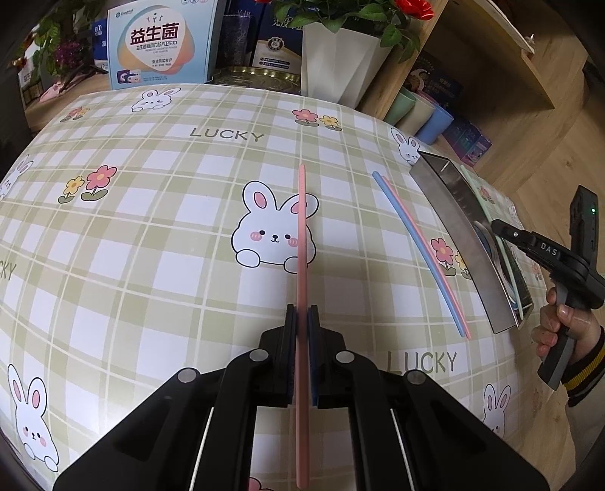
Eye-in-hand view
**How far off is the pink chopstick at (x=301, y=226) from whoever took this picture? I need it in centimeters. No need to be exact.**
19

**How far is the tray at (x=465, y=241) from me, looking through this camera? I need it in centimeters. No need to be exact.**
25

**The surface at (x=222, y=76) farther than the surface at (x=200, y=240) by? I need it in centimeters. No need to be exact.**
23

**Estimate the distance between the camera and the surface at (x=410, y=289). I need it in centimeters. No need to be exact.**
21

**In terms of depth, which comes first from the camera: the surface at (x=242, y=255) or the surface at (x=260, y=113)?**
surface at (x=242, y=255)

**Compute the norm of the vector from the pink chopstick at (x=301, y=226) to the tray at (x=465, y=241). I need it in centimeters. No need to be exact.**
22

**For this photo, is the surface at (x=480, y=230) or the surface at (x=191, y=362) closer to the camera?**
surface at (x=191, y=362)

